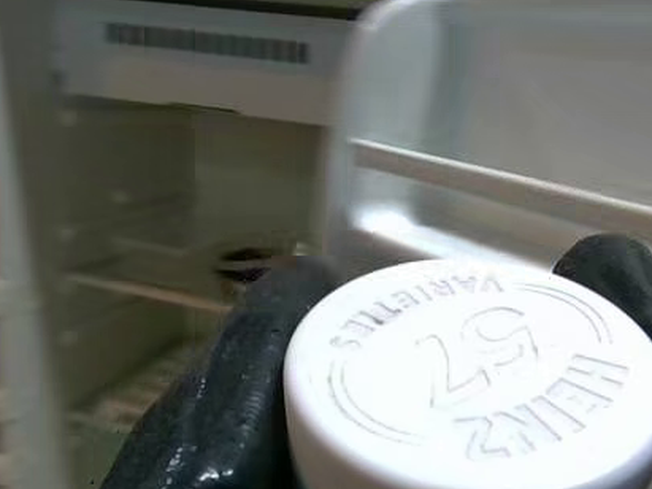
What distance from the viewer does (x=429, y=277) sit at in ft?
0.250

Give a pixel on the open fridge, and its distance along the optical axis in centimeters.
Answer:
(3,191), 65.8 centimeters

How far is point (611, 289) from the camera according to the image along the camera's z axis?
7.3 centimetres

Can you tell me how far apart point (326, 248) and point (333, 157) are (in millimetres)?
53

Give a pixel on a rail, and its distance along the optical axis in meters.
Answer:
(573, 207), 0.258 meters

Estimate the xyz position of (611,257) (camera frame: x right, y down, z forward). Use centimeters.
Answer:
(3.7, 0.2, 8.0)

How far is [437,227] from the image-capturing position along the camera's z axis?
35.0 cm

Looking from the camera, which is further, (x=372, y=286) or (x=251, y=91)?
(x=251, y=91)

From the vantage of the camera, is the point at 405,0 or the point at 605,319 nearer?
the point at 605,319

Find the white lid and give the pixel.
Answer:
(478, 408)

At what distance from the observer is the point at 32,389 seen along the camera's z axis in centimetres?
73.0

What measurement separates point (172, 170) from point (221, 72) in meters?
0.286

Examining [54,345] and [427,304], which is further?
[54,345]

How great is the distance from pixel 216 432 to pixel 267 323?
0.016 metres

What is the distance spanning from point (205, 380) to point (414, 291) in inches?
0.98

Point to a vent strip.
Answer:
(207, 42)

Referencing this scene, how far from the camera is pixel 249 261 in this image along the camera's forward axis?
741 mm

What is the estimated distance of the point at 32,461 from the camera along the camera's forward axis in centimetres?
74.9

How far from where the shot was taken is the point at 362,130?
1.179ft

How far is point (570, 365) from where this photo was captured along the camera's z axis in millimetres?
61

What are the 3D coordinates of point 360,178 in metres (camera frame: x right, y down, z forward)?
(0.020, -0.037, 0.364)
